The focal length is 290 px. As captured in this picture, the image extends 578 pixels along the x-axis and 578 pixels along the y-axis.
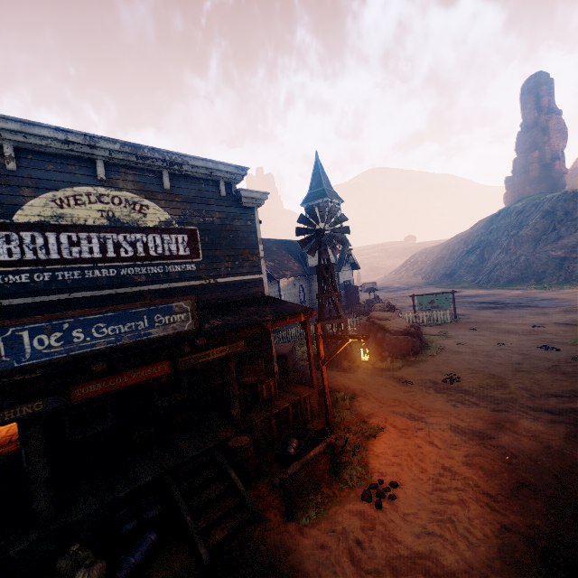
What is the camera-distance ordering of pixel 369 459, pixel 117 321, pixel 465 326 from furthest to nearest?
pixel 465 326 > pixel 369 459 > pixel 117 321

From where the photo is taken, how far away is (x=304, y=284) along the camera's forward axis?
34719 mm

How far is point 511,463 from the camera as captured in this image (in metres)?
6.64

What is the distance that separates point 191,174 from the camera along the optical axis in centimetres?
913

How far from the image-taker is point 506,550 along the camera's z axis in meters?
4.73

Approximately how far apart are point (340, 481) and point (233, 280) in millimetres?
6620

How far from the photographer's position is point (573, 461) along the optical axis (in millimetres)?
6488

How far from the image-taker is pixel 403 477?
661 centimetres

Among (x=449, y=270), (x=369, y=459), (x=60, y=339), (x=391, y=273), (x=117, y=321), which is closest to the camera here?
(x=60, y=339)

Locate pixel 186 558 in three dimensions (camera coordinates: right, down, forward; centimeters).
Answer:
(-187, 491, 527)

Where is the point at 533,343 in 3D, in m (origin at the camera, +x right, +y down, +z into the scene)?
(12.49, 2.79, 14.78)

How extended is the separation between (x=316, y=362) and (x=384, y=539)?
35.6 ft

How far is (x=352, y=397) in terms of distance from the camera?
10758mm

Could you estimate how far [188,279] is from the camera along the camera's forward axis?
8.96 m

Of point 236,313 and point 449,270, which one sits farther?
point 449,270

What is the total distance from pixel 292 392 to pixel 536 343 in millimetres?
13489

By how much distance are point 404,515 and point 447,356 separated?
1054 cm

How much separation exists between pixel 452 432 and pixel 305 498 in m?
4.62

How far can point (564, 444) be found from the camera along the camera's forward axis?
7.04 meters

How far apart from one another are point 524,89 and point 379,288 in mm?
56447

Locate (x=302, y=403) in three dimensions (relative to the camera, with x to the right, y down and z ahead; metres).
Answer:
(0.42, 3.69, 9.34)

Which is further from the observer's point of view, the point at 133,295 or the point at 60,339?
the point at 133,295

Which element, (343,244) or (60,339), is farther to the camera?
(343,244)
